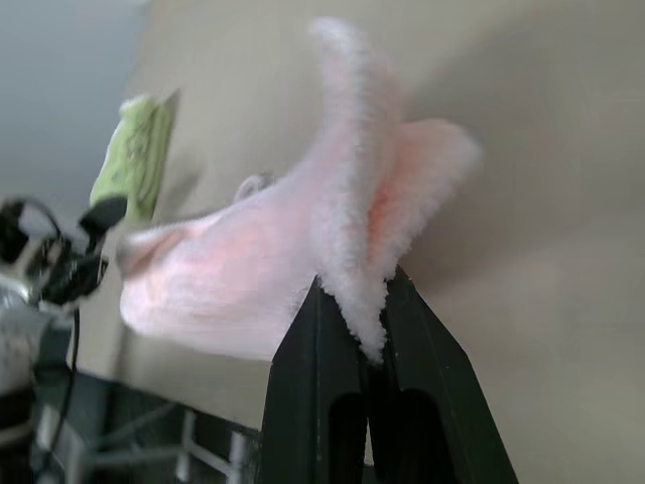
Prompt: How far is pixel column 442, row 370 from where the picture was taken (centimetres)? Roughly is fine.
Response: 6

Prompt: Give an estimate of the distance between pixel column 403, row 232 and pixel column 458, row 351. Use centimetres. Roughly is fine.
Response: 2

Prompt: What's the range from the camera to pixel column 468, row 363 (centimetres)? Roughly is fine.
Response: 6

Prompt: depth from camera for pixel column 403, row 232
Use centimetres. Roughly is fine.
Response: 7

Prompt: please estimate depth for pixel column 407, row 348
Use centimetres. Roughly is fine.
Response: 6

